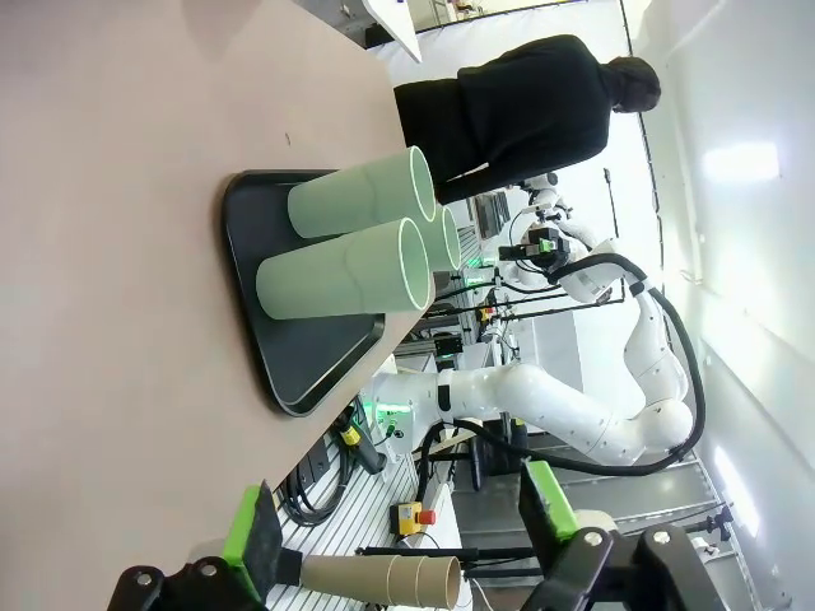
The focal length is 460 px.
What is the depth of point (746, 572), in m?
2.240
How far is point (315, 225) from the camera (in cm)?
51.9
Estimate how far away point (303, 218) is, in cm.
51.3
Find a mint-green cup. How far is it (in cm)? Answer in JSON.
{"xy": [386, 190], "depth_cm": 46.8}
